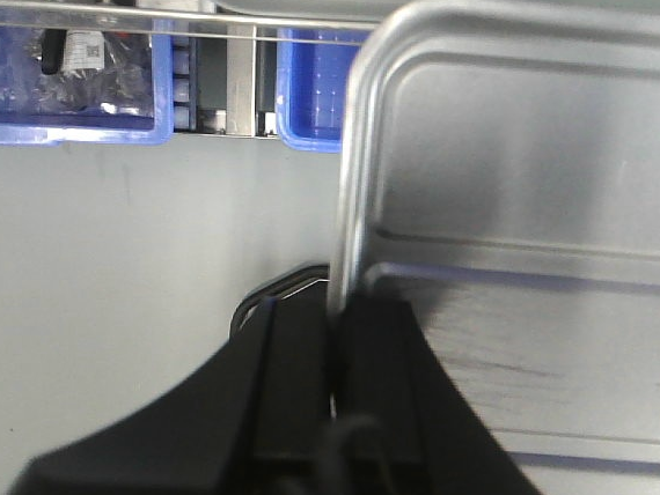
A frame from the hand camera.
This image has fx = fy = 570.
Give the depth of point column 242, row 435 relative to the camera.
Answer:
Approximately 7.2 cm.
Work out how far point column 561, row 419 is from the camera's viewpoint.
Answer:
Somewhere near 14.7 cm.
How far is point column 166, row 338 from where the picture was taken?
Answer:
It's 98.8 cm away.
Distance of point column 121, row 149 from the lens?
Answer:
Maybe 91.8 cm.
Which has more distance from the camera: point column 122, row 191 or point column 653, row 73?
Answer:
point column 122, row 191
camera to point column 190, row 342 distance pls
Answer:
100.8 cm from the camera.
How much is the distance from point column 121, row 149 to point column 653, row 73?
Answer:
roughly 90.1 cm
